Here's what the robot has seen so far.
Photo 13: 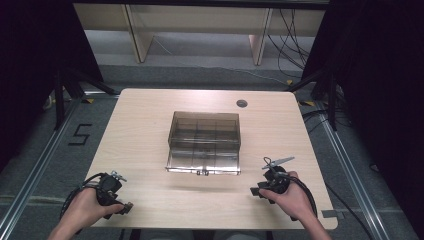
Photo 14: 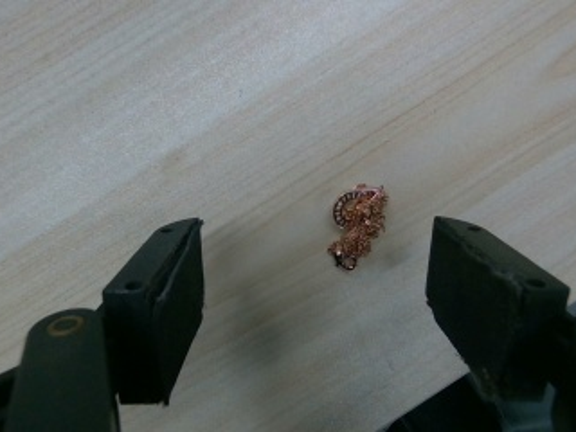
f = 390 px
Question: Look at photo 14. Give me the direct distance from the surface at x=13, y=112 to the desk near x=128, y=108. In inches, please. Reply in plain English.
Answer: Somewhere around 1.3 inches.

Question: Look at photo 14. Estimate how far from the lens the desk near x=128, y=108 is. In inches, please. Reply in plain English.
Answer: Approximately 4.3 inches.

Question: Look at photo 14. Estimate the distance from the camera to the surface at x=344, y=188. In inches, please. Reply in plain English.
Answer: 4.5 inches, roughly.

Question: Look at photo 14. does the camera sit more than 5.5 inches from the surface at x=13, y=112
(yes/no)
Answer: No

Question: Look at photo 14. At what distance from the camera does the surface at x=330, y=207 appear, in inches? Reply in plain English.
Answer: The camera is 4.5 inches from the surface at x=330, y=207.

